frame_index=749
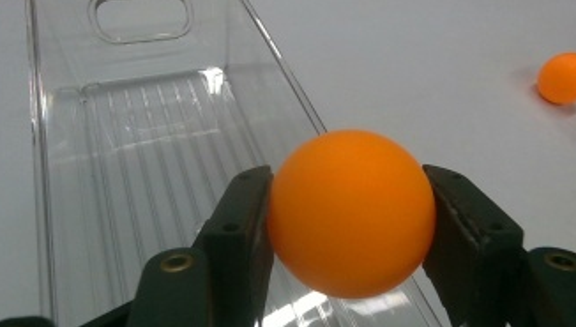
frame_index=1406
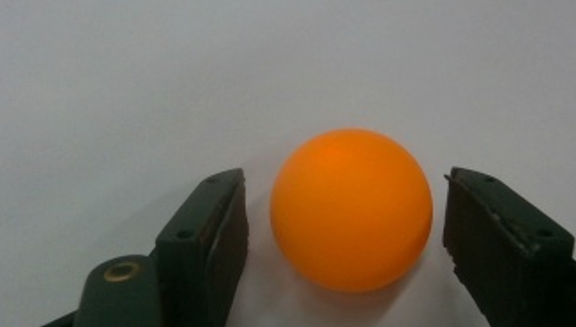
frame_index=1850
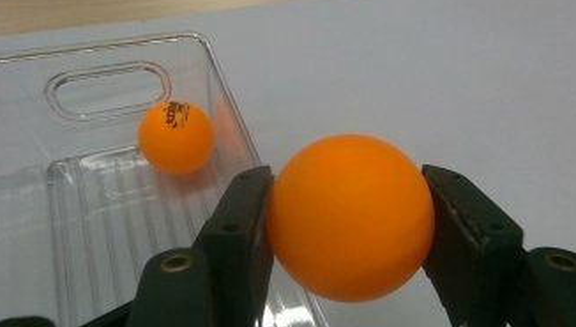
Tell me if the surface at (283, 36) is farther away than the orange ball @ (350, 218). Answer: Yep
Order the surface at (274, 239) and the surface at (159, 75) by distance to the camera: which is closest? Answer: The surface at (274, 239)
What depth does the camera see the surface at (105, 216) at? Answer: 21 cm
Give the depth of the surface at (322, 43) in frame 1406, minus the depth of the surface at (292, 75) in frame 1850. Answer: -13 cm
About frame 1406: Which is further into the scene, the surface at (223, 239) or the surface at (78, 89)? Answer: The surface at (78, 89)
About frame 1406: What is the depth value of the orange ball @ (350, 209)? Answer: 8 cm
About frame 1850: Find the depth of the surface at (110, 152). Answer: 23 cm
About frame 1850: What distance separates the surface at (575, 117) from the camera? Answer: 30 cm
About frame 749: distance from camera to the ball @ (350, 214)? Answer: 7 cm
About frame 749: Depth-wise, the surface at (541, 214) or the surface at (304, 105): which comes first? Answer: The surface at (304, 105)
